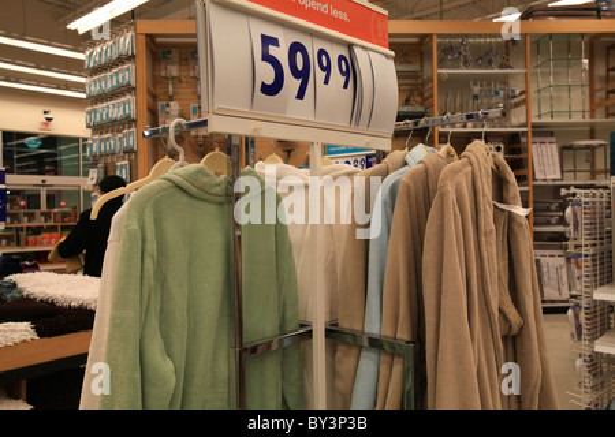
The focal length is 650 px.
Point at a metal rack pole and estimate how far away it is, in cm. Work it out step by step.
Position in the image: (238, 280)
Endpoints: (235, 135), (241, 409)
Apparent size = √((241 - 235)² + (409 - 135)²) = 274 px
Actual size ≈ 66.8 cm
Depth = focal length · actual size / apparent size = 650 · 66.8 / 274 = 158.5 cm
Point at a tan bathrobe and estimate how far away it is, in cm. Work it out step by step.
Position in the image: (480, 291)
Endpoints: (469, 146), (488, 409)
Apparent size = √((488 - 469)² + (409 - 146)²) = 264 px
Actual size ≈ 69.0 cm
Depth = focal length · actual size / apparent size = 650 · 69.0 / 264 = 169.9 cm
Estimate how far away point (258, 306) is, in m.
1.770
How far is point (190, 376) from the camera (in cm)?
166.8
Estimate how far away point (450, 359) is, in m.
1.619
